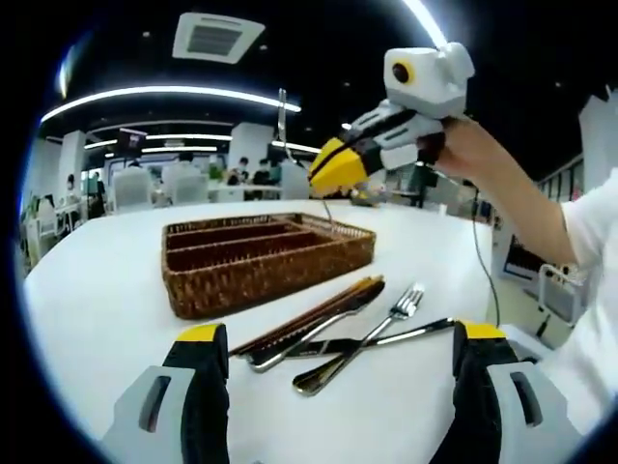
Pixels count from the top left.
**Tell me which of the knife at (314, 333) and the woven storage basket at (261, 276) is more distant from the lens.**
the woven storage basket

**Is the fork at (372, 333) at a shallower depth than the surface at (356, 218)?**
yep

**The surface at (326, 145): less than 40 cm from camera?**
yep

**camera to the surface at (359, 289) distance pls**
25.8 cm

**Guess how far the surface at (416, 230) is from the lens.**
70.0 cm

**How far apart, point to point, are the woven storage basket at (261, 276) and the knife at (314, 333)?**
8.7 cm

